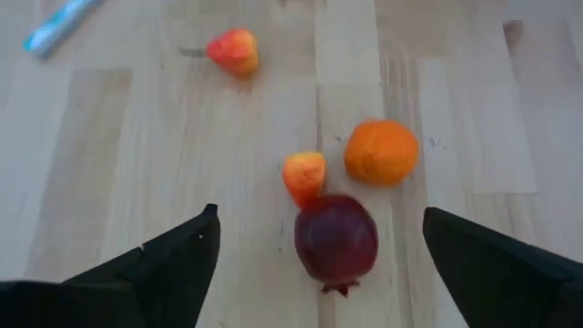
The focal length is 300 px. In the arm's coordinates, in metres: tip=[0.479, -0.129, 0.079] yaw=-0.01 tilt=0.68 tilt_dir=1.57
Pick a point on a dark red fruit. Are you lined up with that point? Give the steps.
Dark red fruit: at (336, 241)
Going straight down, the gripper lands at: (315, 230)
Offset right in the image ≈ 0.010 m
Offset up in the image ≈ -0.006 m
Image right, in the arm's axes = (cos(yaw), sin(yaw)) = (cos(-0.01), sin(-0.01)) = (1.000, -0.010)
Image up, in the arm's axes = (-sin(yaw), cos(yaw)) = (0.010, 1.000)
Move = offset right × image right + offset up × image up = 0.010 × (1.000, -0.010) + (-0.006) × (0.010, 1.000) = (0.010, -0.006) m
Goal = tip + move = (0.479, -0.129) + (0.010, -0.006) = (0.489, -0.135) m
Distance to move = √(0.010² + (-0.006)²) = 0.012 m
Lined up (within 0.02 m)? 0.012 < 0.02, so yes
